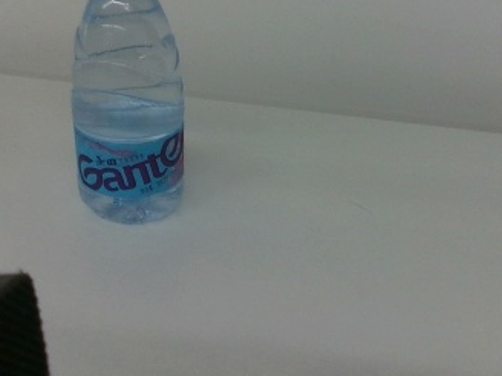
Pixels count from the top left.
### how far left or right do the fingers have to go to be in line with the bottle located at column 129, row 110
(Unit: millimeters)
left by 95

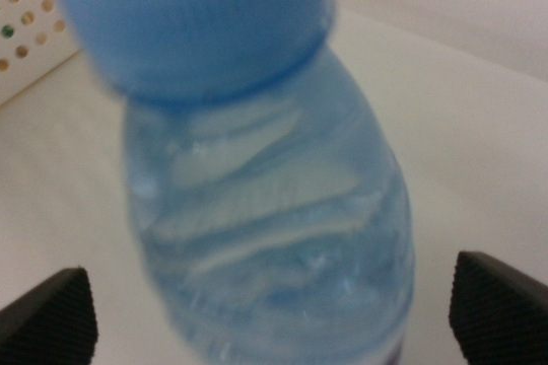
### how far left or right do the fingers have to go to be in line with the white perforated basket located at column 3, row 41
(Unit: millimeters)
left by 173

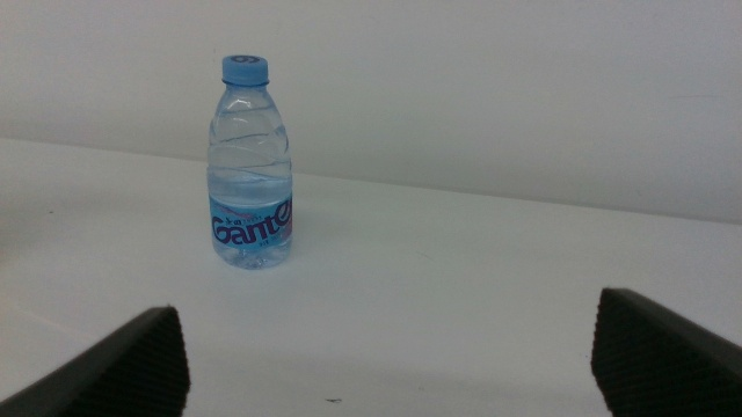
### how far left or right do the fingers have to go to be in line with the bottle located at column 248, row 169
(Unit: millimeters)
left by 96

